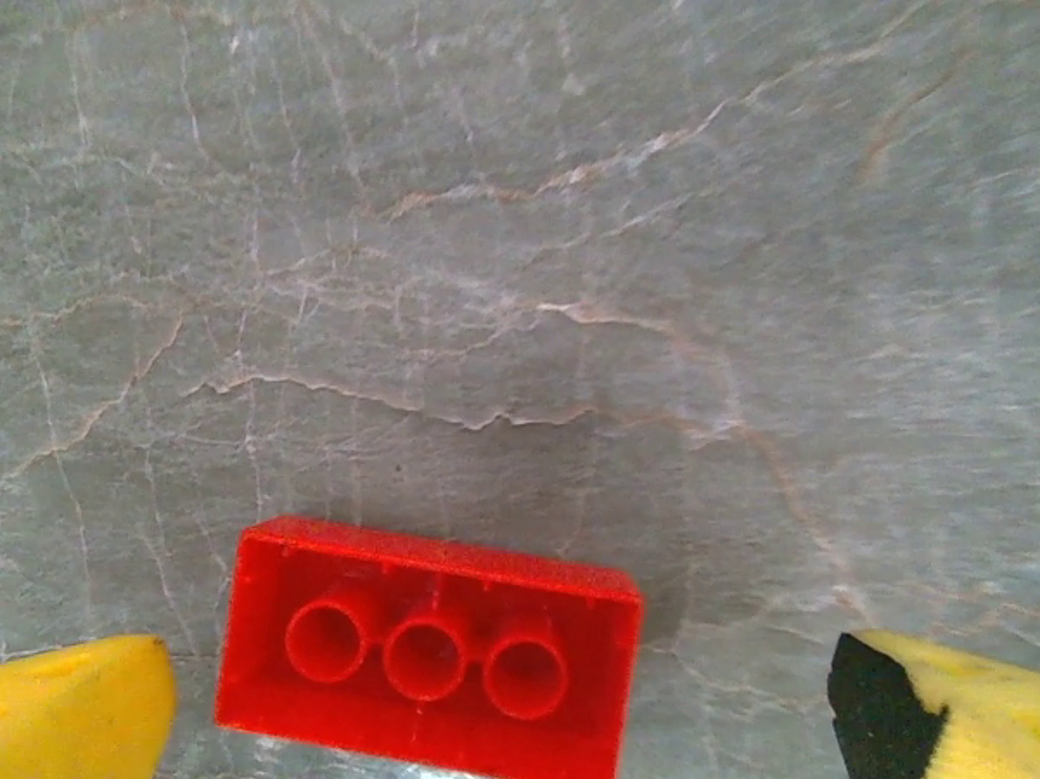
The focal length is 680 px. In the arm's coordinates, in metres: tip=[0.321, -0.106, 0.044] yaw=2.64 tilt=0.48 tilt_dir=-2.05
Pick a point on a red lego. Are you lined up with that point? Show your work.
Red lego: pixel (431, 656)
Spot straight below the gripper: (493, 640)
Error right in the image ≈ -0.011 m
Error up in the image ≈ -0.004 m
Image right, in the arm's axes = (cos(yaw), sin(yaw)) = (cos(2.64), sin(2.64)) = (-0.877, 0.481)
Image up, in the arm's axes = (-sin(yaw), cos(yaw)) = (-0.481, -0.877)
Move = error right × image right + error up × image up = -0.011 × (-0.877, 0.481) + (-0.004) × (-0.481, -0.877) = (0.012, -0.002) m
New position = tip + move = (0.321, -0.106) + (0.012, -0.002) = (0.333, -0.108) m
Distance to move = √(0.012² + (-0.002)²) = 0.012 m
Lined up (within 0.02 m)? 0.012 < 0.02, so yes
